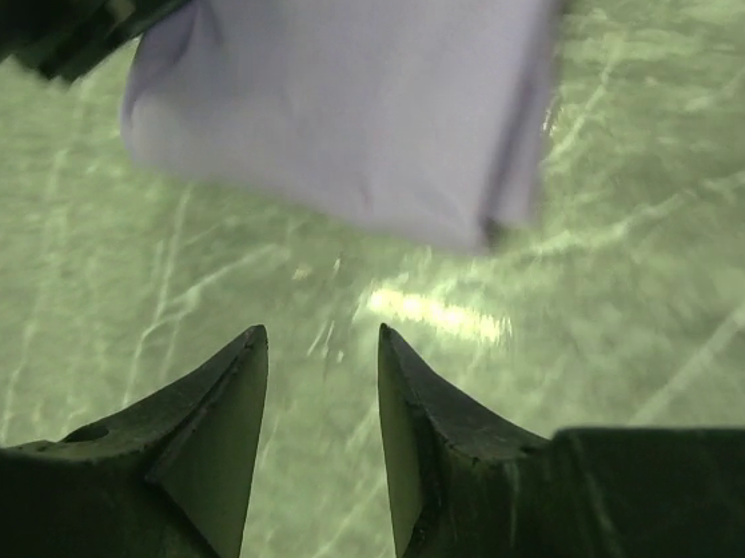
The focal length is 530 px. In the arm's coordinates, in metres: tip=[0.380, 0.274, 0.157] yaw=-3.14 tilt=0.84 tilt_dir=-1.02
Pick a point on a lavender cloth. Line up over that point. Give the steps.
Lavender cloth: pixel (371, 91)
Spot straight below the gripper: (471, 267)
Gap right in the picture ≈ -0.053 m
Gap up in the picture ≈ 0.089 m
Picture right, in the arm's axes = (cos(yaw), sin(yaw)) = (cos(-3.14), sin(-3.14)) = (-1.000, -0.002)
Picture up, in the arm's axes = (-sin(yaw), cos(yaw)) = (0.002, -1.000)
Move = gap right × picture right + gap up × picture up = -0.053 × (-1.000, -0.002) + 0.089 × (0.002, -1.000) = (0.053, -0.089) m
Target = tip + move = (0.380, 0.274) + (0.053, -0.089) = (0.433, 0.185) m
Distance to move = √(0.053² + (-0.089)²) = 0.104 m
Lined up before the move (within 0.02 m)? 0.104 ≥ 0.02, so no
